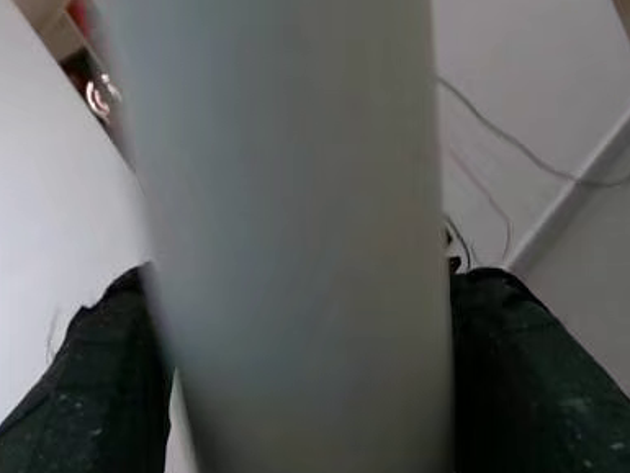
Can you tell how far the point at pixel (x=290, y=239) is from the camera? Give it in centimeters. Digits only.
7
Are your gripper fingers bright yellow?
No, they are dark.
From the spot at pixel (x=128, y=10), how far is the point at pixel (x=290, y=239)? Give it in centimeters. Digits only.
3
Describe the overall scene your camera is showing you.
A large, plain, pale grey object fills the middle of the view, running from top to bottom between the two dark gripper fingers. Behind it are white surfaces, with thin cables on the right and some blurry items in the upper left corner.
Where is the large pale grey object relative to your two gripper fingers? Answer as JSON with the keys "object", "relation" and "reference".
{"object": "large pale grey object", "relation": "between", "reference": "two dark gripper fingers"}
